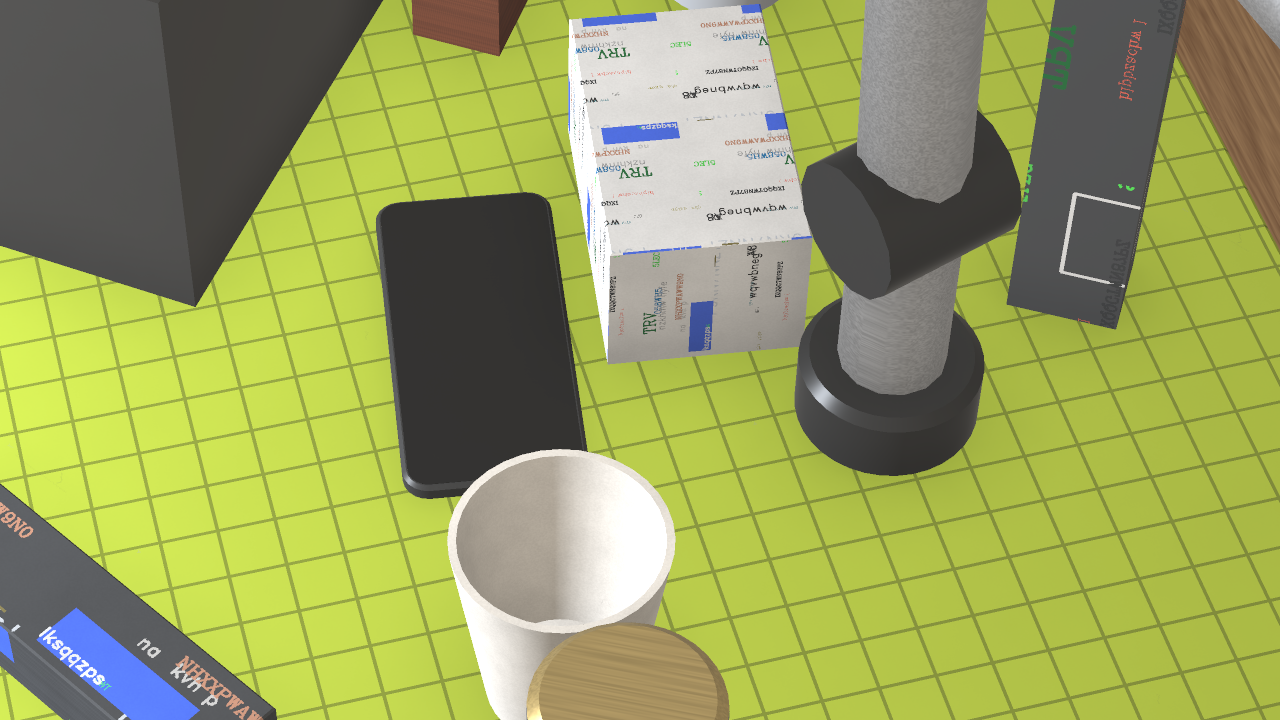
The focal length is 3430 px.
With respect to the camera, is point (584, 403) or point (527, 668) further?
point (584, 403)

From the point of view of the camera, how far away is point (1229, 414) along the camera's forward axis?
1348 mm

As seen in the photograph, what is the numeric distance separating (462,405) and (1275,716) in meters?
0.331

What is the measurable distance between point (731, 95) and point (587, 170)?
0.212 feet

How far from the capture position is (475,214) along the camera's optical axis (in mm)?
1395

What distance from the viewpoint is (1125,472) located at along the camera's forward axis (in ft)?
4.360

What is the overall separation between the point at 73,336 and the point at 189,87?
5.00 inches

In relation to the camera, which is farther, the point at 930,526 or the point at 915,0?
the point at 930,526

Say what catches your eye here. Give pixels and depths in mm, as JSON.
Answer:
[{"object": "phone", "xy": [475, 337], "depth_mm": 1354}, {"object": "cup", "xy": [554, 560], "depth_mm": 1253}]

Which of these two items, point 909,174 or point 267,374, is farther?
point 267,374

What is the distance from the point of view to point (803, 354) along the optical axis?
1320 mm

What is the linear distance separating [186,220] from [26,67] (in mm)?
87

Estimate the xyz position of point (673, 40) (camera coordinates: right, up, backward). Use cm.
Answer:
(1.3, 12.8, -137.8)

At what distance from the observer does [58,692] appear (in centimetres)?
123.2

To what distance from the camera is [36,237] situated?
1.377 metres

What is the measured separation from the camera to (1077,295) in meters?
1.364

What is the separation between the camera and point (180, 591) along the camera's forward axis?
128.4 centimetres

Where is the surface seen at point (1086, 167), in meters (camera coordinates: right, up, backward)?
(0.170, 0.073, -1.309)
